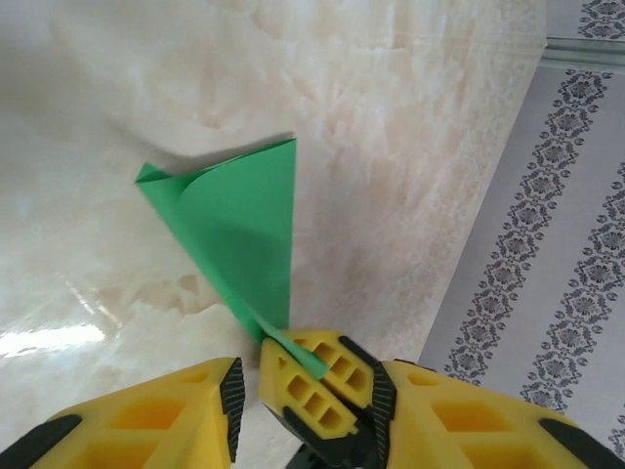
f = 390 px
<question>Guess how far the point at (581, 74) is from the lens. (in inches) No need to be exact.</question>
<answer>Maybe 27 in.</answer>
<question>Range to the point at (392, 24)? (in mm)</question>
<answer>It's 232 mm away.</answer>
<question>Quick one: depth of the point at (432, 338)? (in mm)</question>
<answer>Looks like 757 mm.</answer>
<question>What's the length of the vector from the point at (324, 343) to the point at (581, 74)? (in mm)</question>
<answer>756 mm</answer>
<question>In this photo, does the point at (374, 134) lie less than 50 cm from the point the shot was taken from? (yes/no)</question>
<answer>yes</answer>
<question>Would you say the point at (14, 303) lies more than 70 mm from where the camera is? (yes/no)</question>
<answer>yes</answer>
